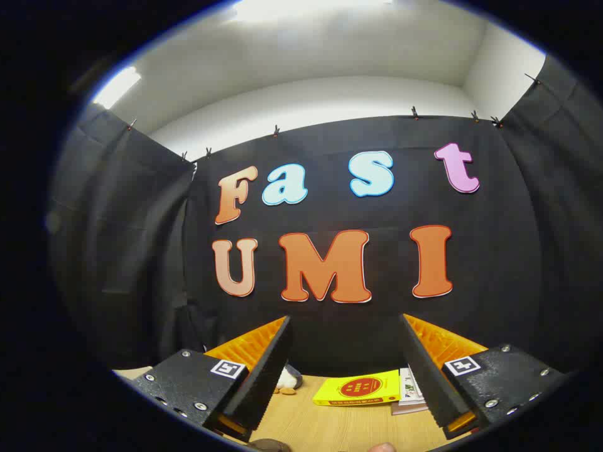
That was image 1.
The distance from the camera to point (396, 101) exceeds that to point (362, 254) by 48.1 centimeters.
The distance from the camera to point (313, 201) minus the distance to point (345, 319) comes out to 19.4 centimeters.
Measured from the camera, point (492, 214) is 56.6 centimeters away.
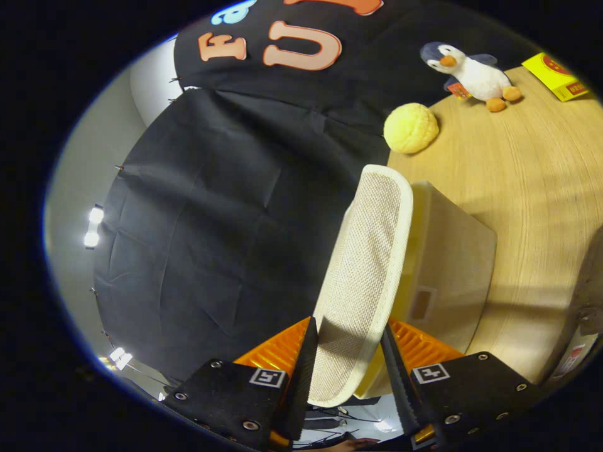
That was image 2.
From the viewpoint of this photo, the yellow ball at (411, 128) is 39.0 centimeters away.
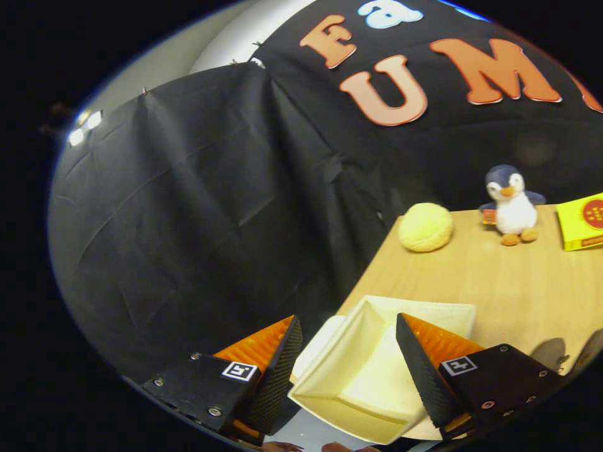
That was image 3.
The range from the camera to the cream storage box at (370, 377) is 28.8 centimeters.
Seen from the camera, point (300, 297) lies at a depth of 88.1 centimeters.
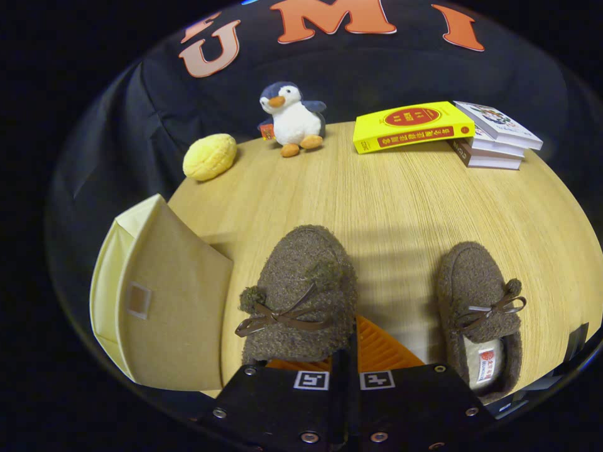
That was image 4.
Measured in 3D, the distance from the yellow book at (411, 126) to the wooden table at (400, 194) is 18.1 centimeters.
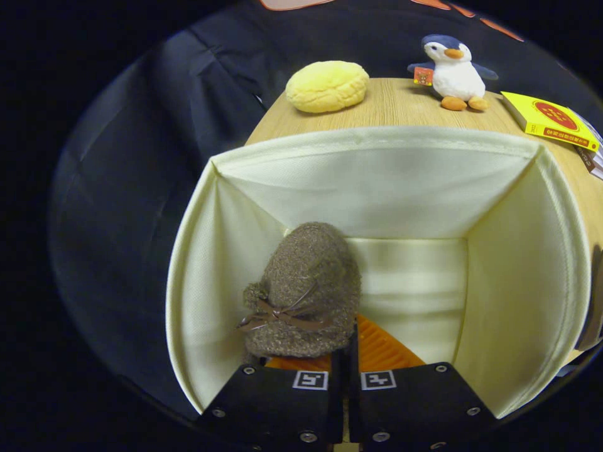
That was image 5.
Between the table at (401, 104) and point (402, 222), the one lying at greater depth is the table at (401, 104).
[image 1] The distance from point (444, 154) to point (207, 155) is 152.0 centimeters.
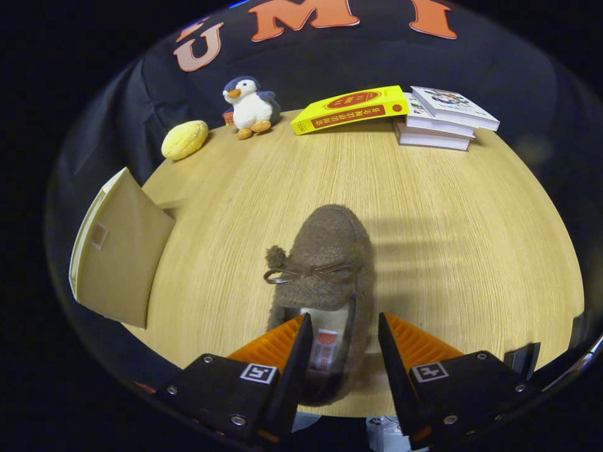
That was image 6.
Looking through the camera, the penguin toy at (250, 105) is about 45.4 centimeters away.
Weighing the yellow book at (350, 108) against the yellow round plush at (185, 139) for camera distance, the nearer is the yellow book.
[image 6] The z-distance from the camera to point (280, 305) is 15.2 centimeters.
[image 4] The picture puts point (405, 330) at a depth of 18.2 centimeters.
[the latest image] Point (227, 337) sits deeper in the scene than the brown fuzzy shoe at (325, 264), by 5.4 centimeters.
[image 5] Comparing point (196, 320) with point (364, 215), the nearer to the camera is point (196, 320).
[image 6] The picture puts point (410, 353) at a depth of 7.4 centimeters.
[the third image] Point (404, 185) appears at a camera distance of 82.9 centimeters.
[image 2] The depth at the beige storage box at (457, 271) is 15.9 centimeters.
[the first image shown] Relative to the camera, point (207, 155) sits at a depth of 137.0 centimeters.
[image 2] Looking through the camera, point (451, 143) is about 34.5 centimeters away.
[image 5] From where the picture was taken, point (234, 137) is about 69.0 centimeters away.
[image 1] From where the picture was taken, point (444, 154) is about 72.3 centimeters away.
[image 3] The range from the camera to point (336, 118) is 79.6 centimeters.
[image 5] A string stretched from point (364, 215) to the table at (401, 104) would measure 33.6 centimeters.
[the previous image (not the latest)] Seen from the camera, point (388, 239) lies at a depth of 20.4 centimeters.
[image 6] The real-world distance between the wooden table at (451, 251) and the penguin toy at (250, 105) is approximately 58.2 centimeters.
